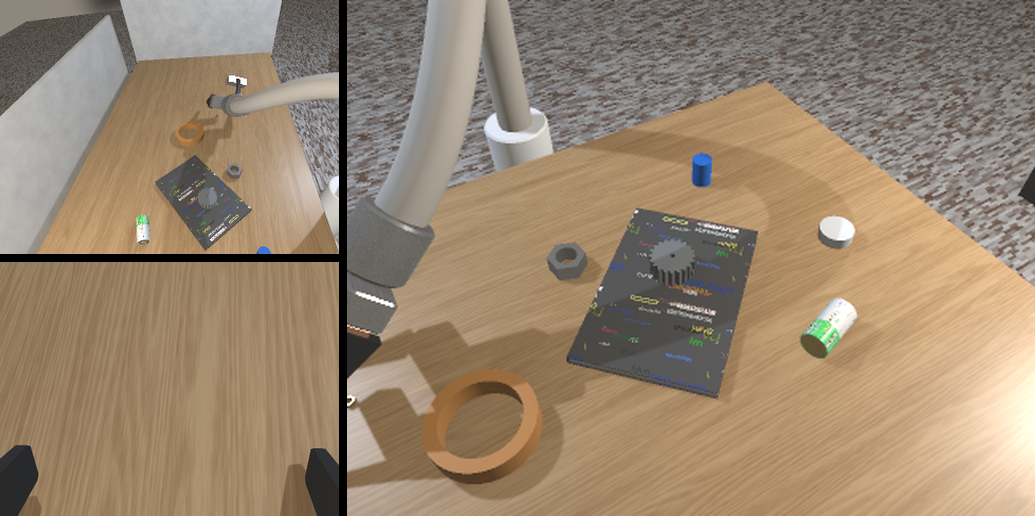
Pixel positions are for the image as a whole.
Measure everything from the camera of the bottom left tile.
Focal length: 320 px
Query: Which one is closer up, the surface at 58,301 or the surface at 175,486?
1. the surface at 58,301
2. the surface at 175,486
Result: 2
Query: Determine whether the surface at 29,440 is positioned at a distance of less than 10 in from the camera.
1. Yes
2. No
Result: 1
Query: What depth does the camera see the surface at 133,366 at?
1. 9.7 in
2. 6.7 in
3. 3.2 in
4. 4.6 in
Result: 2
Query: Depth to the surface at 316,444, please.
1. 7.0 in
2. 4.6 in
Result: 2
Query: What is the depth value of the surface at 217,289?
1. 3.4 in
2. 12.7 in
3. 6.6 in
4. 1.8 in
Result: 3
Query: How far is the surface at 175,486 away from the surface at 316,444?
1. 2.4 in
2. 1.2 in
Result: 1
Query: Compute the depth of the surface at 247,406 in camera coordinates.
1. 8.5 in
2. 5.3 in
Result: 2
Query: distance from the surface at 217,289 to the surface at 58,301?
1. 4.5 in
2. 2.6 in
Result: 1
